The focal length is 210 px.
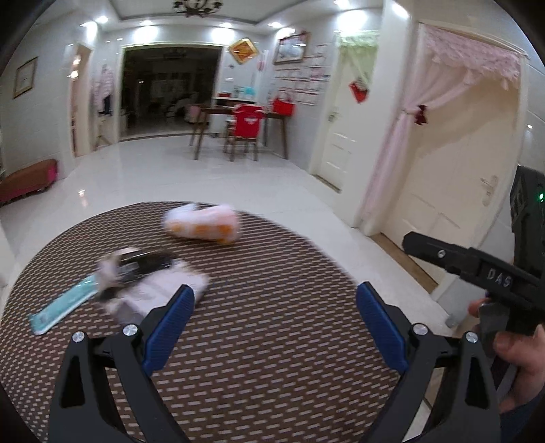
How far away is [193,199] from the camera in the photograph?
1.789m

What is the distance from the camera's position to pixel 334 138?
2492 mm

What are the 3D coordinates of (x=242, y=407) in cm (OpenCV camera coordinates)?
(-2.8, 15.1, 12.8)

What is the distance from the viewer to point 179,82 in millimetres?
3782

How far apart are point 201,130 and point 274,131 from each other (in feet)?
4.568

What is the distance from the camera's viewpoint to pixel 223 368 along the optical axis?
157 millimetres

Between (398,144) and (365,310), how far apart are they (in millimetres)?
1669

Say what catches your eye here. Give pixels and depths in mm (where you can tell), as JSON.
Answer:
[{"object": "flat teal packet", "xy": [63, 307]}, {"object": "crumpled white-and-orange wrapper", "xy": [201, 227], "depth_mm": 271}]

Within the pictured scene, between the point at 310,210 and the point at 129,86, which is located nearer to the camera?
the point at 310,210

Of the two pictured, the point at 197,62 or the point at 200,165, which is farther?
the point at 197,62

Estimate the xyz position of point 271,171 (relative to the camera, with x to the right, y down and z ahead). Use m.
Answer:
(-0.040, -0.741, 2.706)

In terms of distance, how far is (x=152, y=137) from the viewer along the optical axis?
352.2 centimetres

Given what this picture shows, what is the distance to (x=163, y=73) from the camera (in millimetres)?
3452

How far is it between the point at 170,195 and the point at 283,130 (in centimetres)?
209.7

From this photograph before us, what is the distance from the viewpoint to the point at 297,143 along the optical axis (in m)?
2.991

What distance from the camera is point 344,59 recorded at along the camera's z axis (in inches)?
75.59

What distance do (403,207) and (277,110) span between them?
93.04 inches
